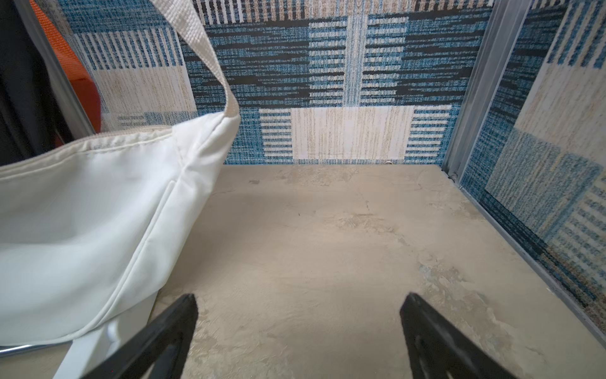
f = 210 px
**Question:** Which one is less deep in the scene, the spot at column 546, row 158 or the spot at column 485, row 290? Reply in plain English.
**Answer:** Pretty sure it's the spot at column 485, row 290.

**Question:** Estimate the real-world distance between the spot at column 399, row 141 and the spot at column 485, row 290. I need it in mm. Reply in plain English.
**Answer:** They're about 313 mm apart.

**Question:** Quick one: depth of the spot at column 479, row 221? I need it in mm. Reply in plain English.
**Answer:** 310 mm or so.

**Question:** I'd like the distance from the camera to the spot at column 308, row 315. I need it in mm. Reply in plain English.
**Answer:** Around 213 mm.

**Question:** I'm trying to figure out if the spot at column 223, row 38 or the spot at column 399, row 141 is closer to the camera. Which? Reply in plain English.
**Answer:** That's the spot at column 223, row 38.

